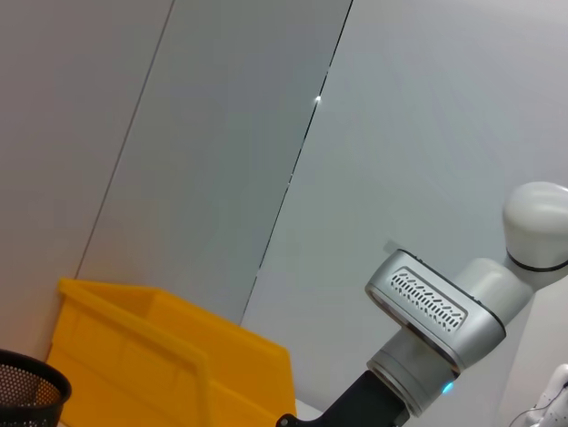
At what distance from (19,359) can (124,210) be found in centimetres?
23.9

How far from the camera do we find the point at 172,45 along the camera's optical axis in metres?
0.56

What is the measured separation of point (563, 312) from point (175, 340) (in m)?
2.24

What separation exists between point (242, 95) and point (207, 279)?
25.1 cm

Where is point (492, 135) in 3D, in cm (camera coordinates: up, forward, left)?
(11.4, 81.6, -30.3)

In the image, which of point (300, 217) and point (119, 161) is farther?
point (300, 217)

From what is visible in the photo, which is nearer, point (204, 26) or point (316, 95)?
point (204, 26)

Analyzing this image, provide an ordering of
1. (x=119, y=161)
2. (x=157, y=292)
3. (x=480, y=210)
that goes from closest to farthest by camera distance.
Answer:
(x=119, y=161) < (x=157, y=292) < (x=480, y=210)

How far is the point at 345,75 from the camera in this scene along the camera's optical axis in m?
0.90

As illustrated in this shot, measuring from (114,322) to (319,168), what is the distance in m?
0.49

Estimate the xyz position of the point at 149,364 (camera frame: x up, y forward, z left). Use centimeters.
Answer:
(-12.4, 45.5, 11.0)

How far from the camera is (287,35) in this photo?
0.76 m

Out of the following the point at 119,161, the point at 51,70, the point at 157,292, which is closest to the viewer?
the point at 51,70

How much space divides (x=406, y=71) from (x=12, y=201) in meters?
0.62

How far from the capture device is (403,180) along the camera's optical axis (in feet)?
2.78

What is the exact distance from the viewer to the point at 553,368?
228.1 centimetres

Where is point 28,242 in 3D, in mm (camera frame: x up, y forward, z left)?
(-25, 471, 216)

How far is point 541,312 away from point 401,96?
1.81 metres

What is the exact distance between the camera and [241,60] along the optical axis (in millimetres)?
674

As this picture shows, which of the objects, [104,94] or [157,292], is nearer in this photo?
[104,94]

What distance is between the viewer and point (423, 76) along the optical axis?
0.86m

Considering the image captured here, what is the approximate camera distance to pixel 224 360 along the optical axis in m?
0.56

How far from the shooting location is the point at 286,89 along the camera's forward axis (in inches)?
31.60
